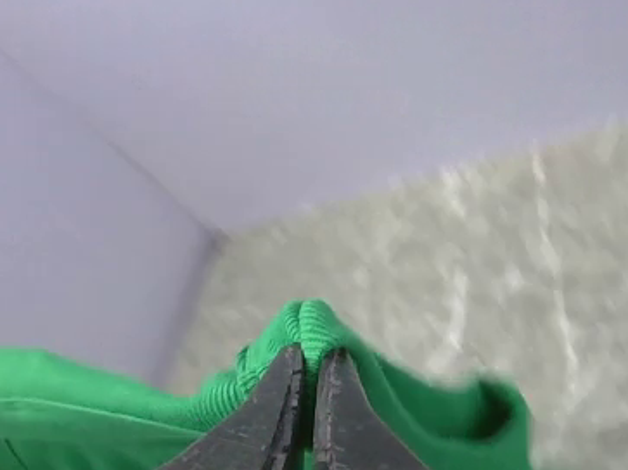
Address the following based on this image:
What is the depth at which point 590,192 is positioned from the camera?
2.290 ft

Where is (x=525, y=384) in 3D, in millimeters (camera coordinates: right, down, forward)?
(193, 137, 608)

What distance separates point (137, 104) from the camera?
94.6 cm

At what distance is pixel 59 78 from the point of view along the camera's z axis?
94.9 cm

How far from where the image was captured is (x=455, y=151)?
2.784 feet

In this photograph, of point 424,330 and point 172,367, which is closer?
point 424,330

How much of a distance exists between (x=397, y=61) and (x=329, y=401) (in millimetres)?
697

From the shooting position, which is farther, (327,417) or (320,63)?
(320,63)

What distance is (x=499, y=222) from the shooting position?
0.757 metres

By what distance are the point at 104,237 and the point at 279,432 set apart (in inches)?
38.17

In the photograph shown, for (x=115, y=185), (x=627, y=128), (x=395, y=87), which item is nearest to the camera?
(x=627, y=128)

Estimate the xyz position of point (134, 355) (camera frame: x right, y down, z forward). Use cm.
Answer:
(-26.6, 17.8, 100.6)

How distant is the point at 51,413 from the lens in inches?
9.27

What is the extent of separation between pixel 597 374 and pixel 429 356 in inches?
7.04

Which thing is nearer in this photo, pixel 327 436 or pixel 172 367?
pixel 327 436

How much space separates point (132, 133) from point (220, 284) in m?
0.255

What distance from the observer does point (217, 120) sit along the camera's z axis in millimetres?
926

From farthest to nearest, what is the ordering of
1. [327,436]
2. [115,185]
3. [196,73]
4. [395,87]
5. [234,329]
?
[115,185] → [234,329] → [196,73] → [395,87] → [327,436]

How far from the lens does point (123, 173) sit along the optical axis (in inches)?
41.90

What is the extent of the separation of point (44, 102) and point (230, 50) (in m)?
0.328

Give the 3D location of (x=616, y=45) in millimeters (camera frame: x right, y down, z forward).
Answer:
(299, -187, 670)

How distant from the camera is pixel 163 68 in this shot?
0.879m

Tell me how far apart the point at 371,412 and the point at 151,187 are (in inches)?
40.68
